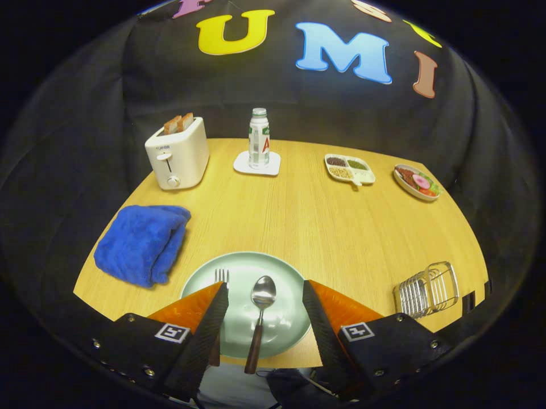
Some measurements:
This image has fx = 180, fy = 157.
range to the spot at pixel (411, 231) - 36 cm
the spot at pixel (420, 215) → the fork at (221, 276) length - 54 cm
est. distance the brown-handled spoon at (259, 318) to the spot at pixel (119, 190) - 80 cm
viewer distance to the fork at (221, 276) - 27 cm
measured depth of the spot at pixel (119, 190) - 59 cm
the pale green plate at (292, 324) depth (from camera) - 22 cm
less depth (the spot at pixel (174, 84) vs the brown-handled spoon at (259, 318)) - the brown-handled spoon at (259, 318)
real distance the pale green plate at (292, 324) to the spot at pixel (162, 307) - 22 cm
